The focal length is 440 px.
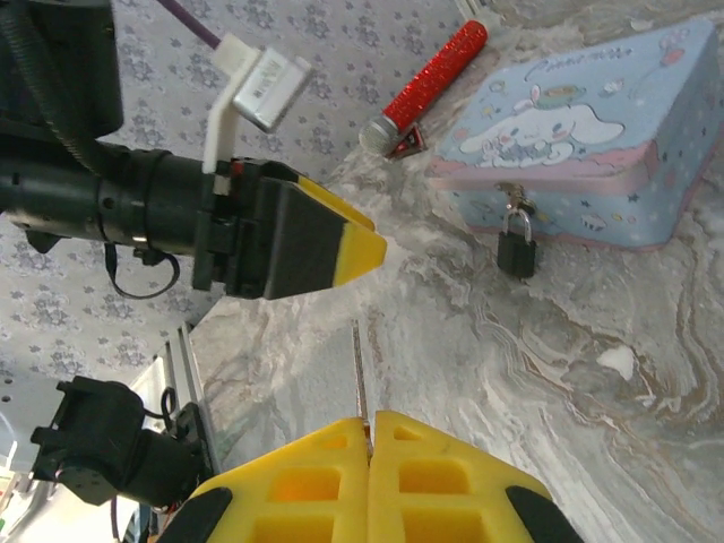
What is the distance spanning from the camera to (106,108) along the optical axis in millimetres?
210

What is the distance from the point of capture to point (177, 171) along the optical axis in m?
0.231

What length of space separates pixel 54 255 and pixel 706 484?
72.7 cm

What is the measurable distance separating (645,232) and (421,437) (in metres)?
0.260

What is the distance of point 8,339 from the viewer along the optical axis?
2.034ft

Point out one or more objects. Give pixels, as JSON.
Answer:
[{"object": "key", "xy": [359, 367]}]

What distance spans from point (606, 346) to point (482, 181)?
13.9cm

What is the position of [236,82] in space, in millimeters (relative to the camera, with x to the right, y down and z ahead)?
(-62, -93, 215)

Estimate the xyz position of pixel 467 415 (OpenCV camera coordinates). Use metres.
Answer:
(0.071, 0.098, 0.300)

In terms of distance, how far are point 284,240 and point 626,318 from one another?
0.212 m

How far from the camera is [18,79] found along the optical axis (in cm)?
18.6

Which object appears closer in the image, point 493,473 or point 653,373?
point 493,473

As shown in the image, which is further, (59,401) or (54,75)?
(59,401)

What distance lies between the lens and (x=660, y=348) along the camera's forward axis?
247mm

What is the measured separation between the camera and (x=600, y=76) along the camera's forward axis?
299 millimetres

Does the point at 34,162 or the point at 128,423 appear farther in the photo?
the point at 128,423

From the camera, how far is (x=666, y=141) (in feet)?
0.819

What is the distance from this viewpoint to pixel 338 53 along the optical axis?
694mm
